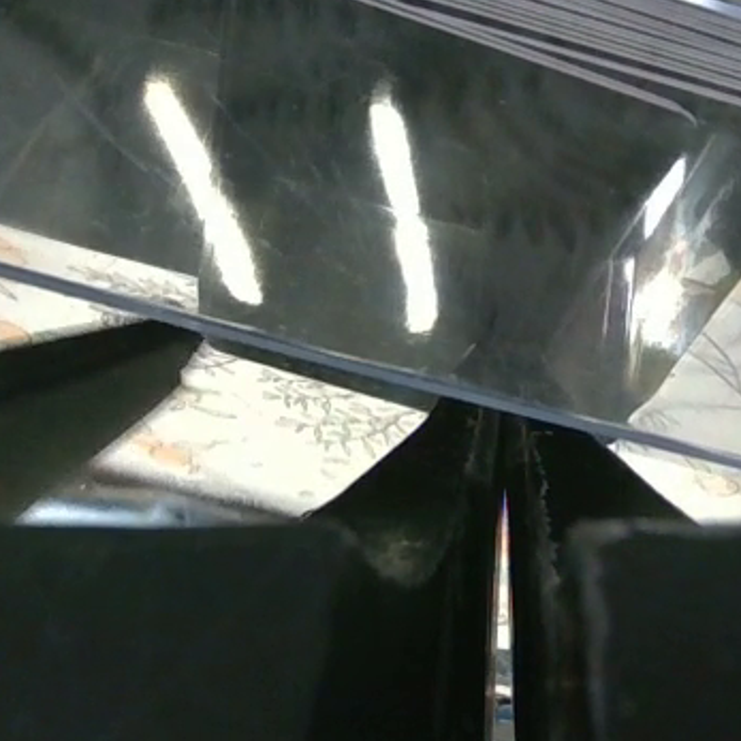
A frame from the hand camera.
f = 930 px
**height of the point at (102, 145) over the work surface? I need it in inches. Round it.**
0 inches

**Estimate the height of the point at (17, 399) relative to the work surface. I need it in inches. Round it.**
2 inches

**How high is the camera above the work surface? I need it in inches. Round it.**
4 inches

